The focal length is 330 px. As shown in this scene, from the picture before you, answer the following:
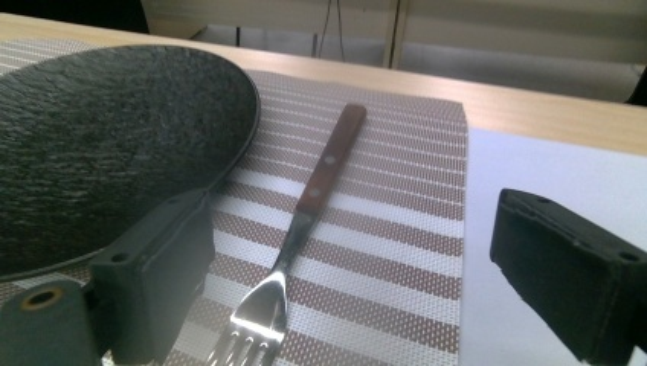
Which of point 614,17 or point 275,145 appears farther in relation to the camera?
point 614,17

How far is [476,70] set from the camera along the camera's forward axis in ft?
3.786

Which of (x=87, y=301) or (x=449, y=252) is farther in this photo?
(x=449, y=252)

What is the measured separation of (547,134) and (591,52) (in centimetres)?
116.8

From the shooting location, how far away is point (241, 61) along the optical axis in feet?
1.067

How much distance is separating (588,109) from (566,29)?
107.6 centimetres

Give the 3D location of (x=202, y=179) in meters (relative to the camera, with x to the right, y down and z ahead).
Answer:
(-0.060, -0.002, 0.165)

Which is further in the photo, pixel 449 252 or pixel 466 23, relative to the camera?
pixel 466 23

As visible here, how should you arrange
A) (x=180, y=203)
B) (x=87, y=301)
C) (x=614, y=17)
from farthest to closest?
1. (x=614, y=17)
2. (x=180, y=203)
3. (x=87, y=301)

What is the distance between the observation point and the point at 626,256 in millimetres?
64

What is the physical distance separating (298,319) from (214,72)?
18.4 centimetres

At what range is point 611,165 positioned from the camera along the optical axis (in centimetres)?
19.7

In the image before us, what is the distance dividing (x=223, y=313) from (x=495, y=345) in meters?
0.110

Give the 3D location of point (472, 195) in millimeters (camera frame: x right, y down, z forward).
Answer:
(83, 7, 182)

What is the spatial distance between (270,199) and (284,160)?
0.103 feet

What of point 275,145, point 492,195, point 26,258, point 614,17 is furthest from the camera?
point 614,17

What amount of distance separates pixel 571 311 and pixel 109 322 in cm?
9.8

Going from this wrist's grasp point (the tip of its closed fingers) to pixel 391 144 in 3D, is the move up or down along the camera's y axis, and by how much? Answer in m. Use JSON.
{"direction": "up", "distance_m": 0.034}

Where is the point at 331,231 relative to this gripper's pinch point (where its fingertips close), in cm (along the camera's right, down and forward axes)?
(-0.4, 1.6, 5.4)

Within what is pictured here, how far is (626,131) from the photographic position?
0.797 ft

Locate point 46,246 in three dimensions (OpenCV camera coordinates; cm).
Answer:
(-12.1, 2.8, 14.5)

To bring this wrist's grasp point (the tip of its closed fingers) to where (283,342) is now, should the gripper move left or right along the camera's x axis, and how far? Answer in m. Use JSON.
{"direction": "left", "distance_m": 0.024}

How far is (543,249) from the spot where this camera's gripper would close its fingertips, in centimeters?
5.6

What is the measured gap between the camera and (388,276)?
14.9 centimetres

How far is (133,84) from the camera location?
0.806 ft

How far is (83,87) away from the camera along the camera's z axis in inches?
9.53

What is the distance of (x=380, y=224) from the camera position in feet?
0.553
